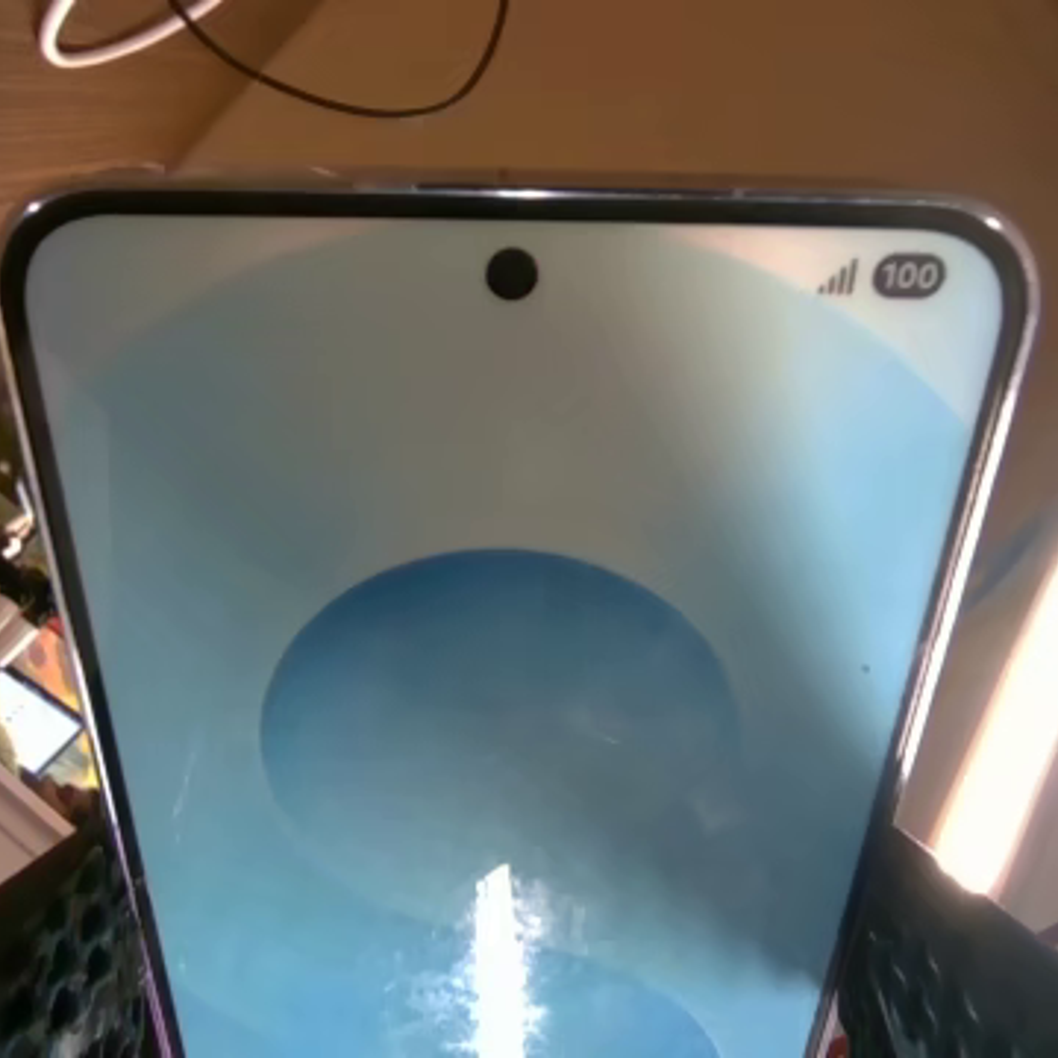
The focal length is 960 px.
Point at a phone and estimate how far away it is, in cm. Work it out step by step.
Location: (509, 459)
Endpoints: (69, 623), (947, 623)
Size in the image = 947 - 69 = 878 px
Physical size ~ 6.7 cm
Distance from the camera = focal length * physical size / size in the image = 960 * 6.7 / 878 = 7.3 cm
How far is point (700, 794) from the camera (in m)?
0.079
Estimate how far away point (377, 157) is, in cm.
82.2
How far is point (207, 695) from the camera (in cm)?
7.5
